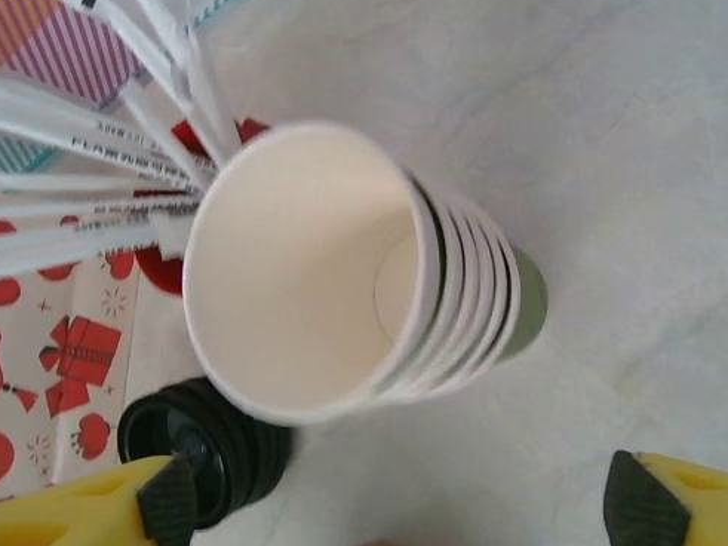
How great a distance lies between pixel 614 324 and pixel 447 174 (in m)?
0.132

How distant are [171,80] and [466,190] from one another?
0.572 feet

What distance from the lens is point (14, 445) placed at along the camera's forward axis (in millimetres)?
416

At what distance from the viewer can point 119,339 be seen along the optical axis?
19.11 inches

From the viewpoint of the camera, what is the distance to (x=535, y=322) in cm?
29.1

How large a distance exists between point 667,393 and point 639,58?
0.582 ft

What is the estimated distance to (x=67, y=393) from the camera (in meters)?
0.449

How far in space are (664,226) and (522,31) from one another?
0.469 ft

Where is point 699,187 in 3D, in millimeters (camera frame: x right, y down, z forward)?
(169, -43, 285)

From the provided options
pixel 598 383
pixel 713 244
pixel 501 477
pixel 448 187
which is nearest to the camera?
pixel 713 244

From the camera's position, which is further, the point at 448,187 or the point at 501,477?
the point at 448,187

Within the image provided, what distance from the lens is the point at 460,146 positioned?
1.164 ft

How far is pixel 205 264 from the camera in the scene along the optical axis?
0.196 m

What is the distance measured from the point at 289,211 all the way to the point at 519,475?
207 mm

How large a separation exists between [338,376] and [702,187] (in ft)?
0.685

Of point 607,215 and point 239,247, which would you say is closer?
point 239,247

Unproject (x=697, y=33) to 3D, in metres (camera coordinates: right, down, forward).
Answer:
(0.174, -0.125, 0.292)

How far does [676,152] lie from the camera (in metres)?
0.291

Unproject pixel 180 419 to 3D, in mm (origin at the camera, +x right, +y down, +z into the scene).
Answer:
(-116, 93, 375)

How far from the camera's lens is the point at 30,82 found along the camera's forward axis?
0.521m

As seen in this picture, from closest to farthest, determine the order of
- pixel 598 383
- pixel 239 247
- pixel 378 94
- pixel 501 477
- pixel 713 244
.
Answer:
1. pixel 239 247
2. pixel 713 244
3. pixel 598 383
4. pixel 501 477
5. pixel 378 94

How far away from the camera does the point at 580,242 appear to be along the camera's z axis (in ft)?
1.026

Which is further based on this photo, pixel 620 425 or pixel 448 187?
pixel 448 187
